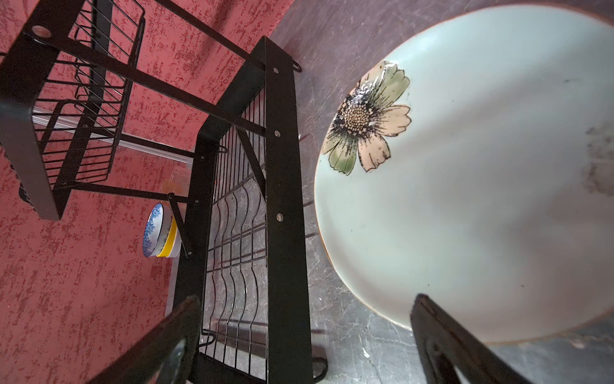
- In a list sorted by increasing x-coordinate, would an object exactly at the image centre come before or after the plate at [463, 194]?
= before
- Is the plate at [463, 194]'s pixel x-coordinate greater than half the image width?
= yes
